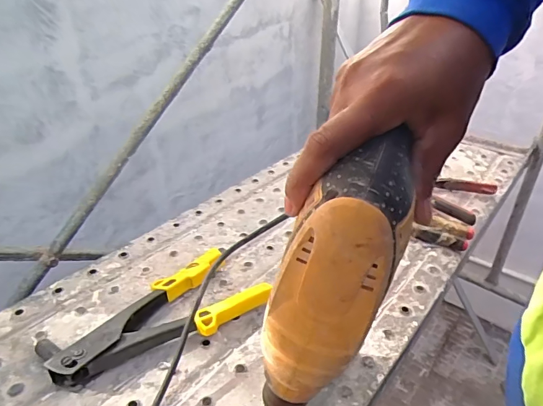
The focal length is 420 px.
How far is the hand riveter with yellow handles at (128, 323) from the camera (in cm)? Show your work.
Edges: (67, 387), (262, 283)
True size ≈ 25.9 cm
Size in pixels = √((262 - 67)² + (387 - 283)²) = 221 px
Depth = focal length · true size / size in pixels = 420 · 25.9 / 221 = 49.2 cm
